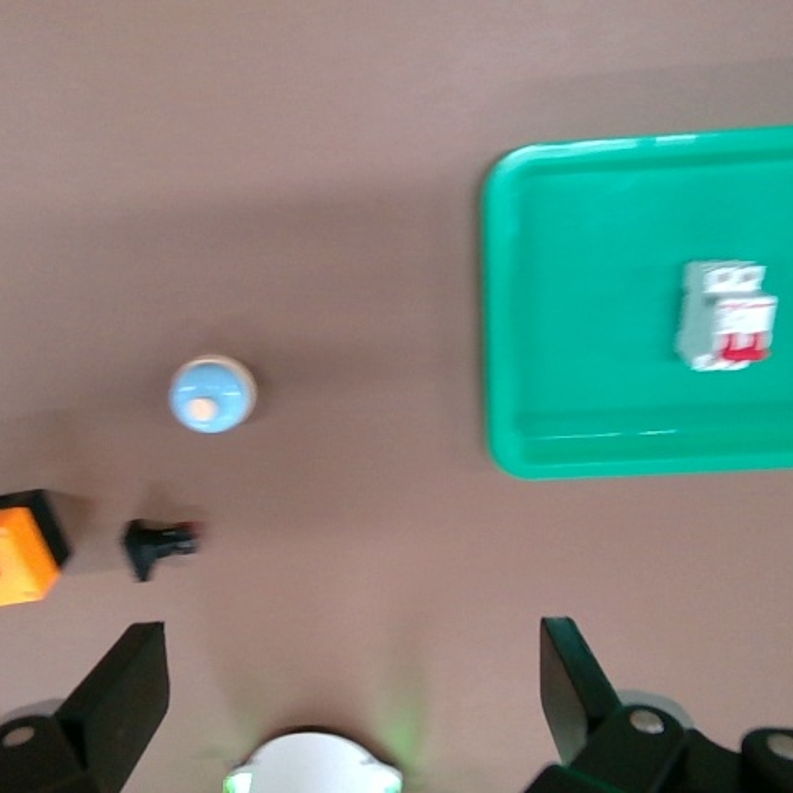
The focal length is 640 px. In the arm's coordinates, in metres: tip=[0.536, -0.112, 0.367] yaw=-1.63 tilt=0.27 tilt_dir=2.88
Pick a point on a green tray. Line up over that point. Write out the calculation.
Green tray: at (524, 331)
Where the gripper would land: (402, 299)
Gap right in the image ~ 0.099 m
Gap up in the image ~ -0.025 m
Image right, in the arm's axes = (cos(yaw), sin(yaw)) = (cos(-1.63), sin(-1.63)) = (-0.059, -0.998)
Image up, in the arm's axes = (-sin(yaw), cos(yaw)) = (0.998, -0.059)
Move = gap right * image right + gap up * image up = 0.099 * (-0.059, -0.998) + (-0.025) * (0.998, -0.059) = (-0.031, -0.097) m
New position = tip + move = (0.536, -0.112) + (-0.031, -0.097) = (0.505, -0.209) m
Distance to move = sqrt((-0.031)**2 + (-0.097)**2) = 0.102 m
Lined up before moving (within 0.02 m)? 0.102 >= 0.02, so no
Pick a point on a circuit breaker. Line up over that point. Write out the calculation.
Circuit breaker: at (727, 316)
Where the gripper would land: (402, 299)
Gap right in the image ~ 0.226 m
Gap up in the image ~ 0.005 m (as if seen from straight overhead; perspective puts the point's pixel below the landing spot)
Image right, in the arm's axes = (cos(yaw), sin(yaw)) = (cos(-1.63), sin(-1.63)) = (-0.059, -0.998)
Image up, in the arm's axes = (-sin(yaw), cos(yaw)) = (0.998, -0.059)
Move = gap right * image right + gap up * image up = 0.226 * (-0.059, -0.998) + 0.005 * (0.998, -0.059) = (-0.008, -0.226) m
New position = tip + move = (0.536, -0.112) + (-0.008, -0.226) = (0.528, -0.338) m
Distance to move = sqrt((-0.008)**2 + (-0.226)**2) = 0.226 m
Lined up before moving (within 0.02 m)? 0.226 >= 0.02, so no
